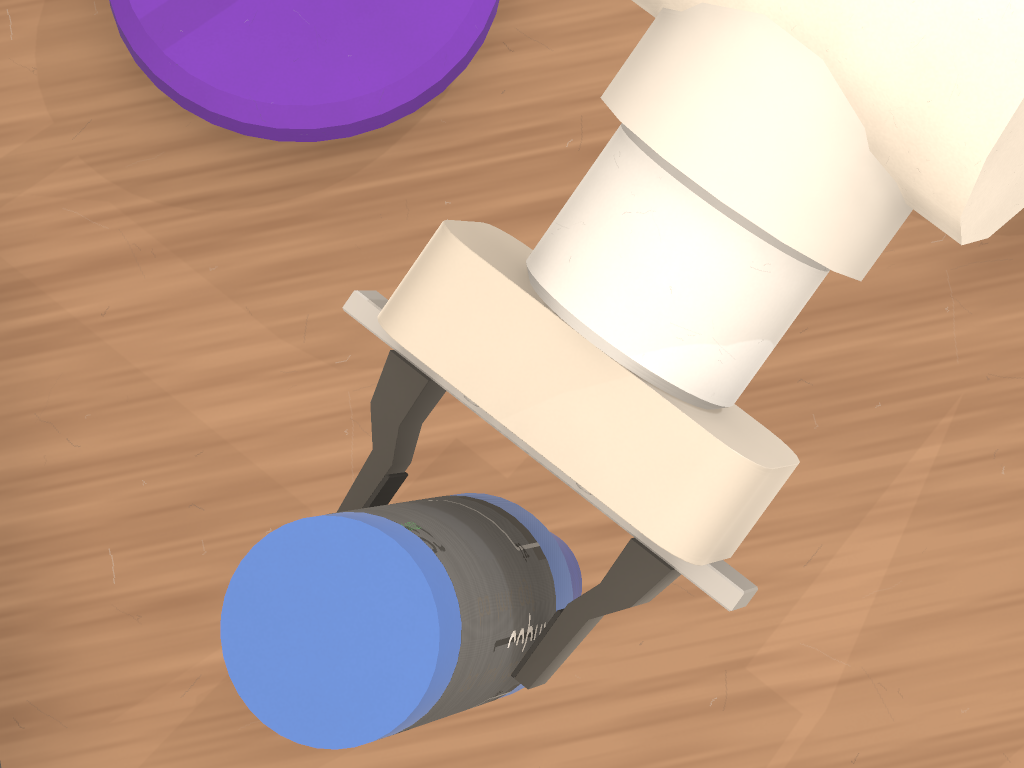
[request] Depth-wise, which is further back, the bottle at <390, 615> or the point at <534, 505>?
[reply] point at <534, 505>
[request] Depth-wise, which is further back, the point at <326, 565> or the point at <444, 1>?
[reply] point at <444, 1>
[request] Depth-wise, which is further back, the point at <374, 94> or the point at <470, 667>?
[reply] point at <374, 94>
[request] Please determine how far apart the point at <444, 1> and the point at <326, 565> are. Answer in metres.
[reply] 0.28
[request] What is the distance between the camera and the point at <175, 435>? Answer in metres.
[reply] 0.98
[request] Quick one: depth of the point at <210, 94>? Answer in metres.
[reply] 1.01
